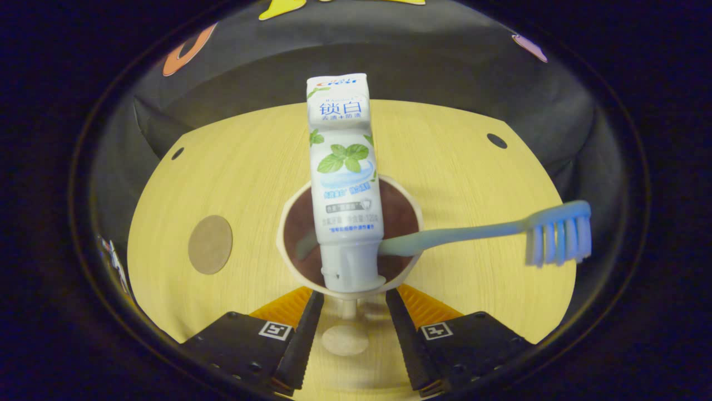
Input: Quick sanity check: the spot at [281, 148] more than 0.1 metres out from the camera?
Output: yep
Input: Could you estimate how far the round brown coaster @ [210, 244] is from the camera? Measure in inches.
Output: 6.8
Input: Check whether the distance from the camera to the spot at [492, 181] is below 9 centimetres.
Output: nope
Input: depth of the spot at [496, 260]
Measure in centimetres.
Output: 16.0
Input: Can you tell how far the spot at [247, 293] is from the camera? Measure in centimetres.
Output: 14.5
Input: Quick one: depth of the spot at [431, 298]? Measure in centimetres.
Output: 10.5
